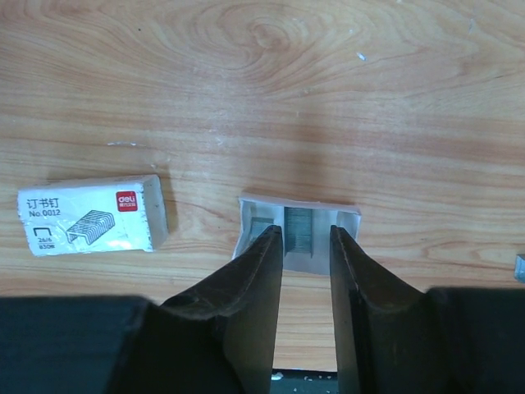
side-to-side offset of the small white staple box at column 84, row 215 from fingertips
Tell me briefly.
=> Probably 3.4 inches to the left.
